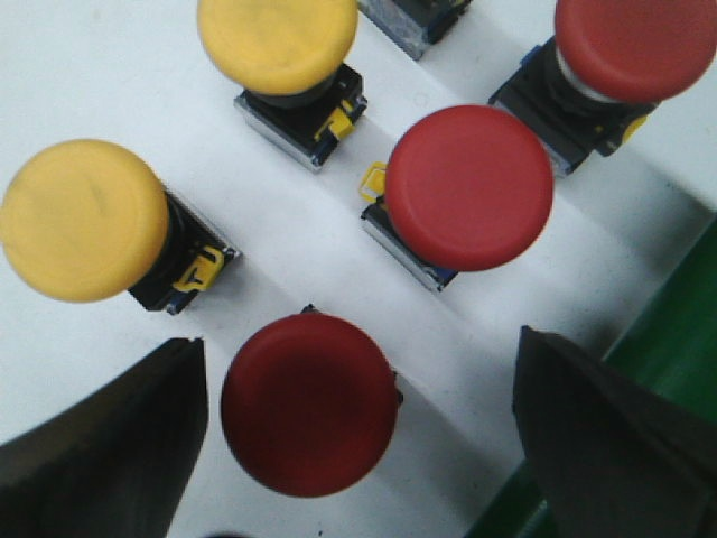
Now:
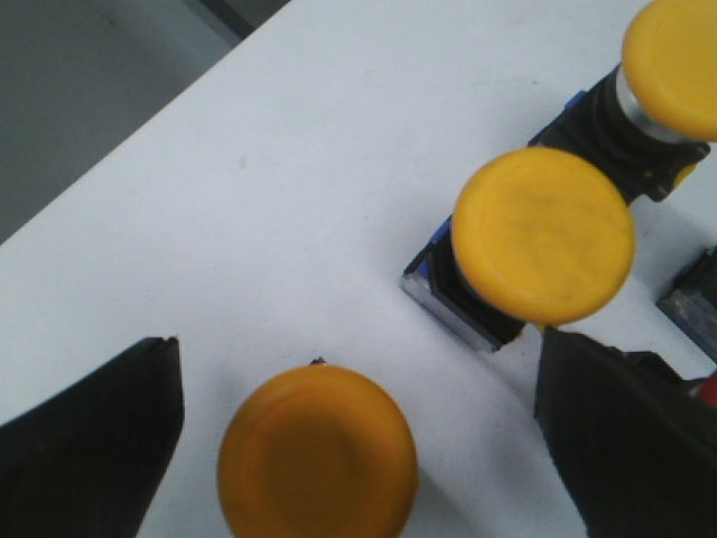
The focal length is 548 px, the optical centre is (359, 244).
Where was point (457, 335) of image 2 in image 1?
[297, 161]
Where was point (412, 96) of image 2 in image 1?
out of view
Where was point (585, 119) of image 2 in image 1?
out of view
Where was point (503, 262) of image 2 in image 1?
[233, 39]
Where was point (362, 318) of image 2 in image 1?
[212, 153]
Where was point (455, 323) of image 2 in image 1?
[283, 144]
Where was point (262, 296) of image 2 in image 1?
[120, 137]
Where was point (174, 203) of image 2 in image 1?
[35, 58]
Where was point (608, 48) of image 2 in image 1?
out of view
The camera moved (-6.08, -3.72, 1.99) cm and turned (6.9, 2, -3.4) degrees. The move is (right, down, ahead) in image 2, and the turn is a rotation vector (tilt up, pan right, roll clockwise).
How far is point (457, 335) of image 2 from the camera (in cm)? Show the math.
Match in image 1: (297, 161)
Lens distortion: small
With the camera's turn undone = (297, 161) rotated by (-6.9, -2, 3.4) degrees = (281, 223)
Disparity in x = 281 - 457 = -176 px
Pixels from centre = 281 - 359 = -78 px
Depth = (focal length × move right - pixels from centre × move ahead) / disparity = (548 × (-6.08) - (-78) × 1.99) / (-176) = (-3331.84 - (-155.22)) / (-176) = -3176.62 / (-176) = 18.0 cm
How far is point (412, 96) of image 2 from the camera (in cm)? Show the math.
Match in image 1: out of view, so can't triangulate
Depth by eye ≈ 20.3 cm
